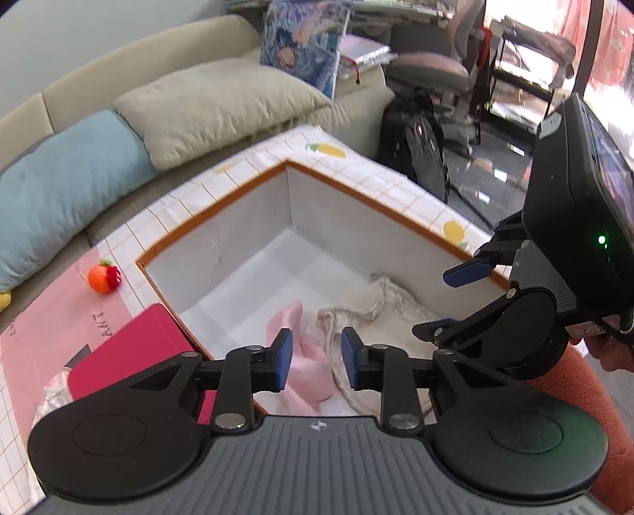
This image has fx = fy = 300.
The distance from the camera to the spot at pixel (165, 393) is 66 millimeters.
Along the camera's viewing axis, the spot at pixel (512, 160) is 1410 millimeters out.
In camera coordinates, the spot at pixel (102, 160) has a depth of 424 millimeters.
